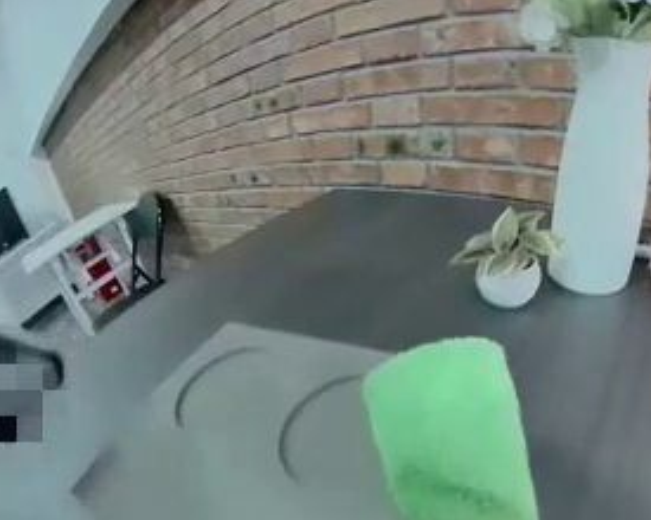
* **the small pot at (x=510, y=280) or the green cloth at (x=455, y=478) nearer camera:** The green cloth.
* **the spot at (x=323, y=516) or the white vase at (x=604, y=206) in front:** The spot at (x=323, y=516).
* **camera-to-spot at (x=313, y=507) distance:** 15 centimetres.
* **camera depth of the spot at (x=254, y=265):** 58 centimetres.
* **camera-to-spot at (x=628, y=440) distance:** 15 centimetres.
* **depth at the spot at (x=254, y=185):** 112 centimetres.
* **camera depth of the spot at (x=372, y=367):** 22 centimetres.
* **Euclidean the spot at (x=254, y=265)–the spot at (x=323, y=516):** 46 centimetres.
